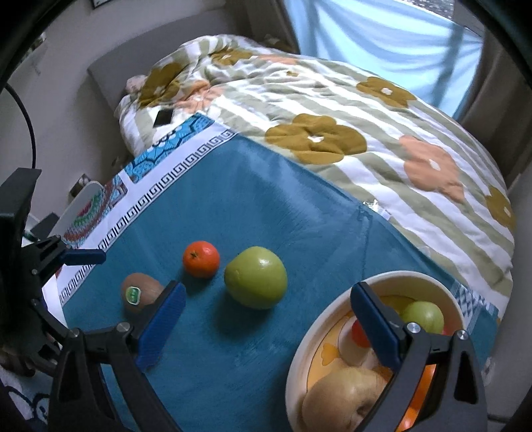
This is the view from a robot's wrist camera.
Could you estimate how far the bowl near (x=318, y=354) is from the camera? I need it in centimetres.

15.5 cm.

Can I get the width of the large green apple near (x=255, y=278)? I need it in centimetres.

Around 5.1 cm across.

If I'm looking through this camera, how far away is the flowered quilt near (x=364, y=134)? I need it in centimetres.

Close to 53.1 cm.

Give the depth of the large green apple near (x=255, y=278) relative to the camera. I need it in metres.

Maybe 0.156 m.

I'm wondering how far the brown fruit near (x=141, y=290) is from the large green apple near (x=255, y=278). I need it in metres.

Best guess: 0.117 m.

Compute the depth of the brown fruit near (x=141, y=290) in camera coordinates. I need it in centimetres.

I'd estimate 16.7 cm.

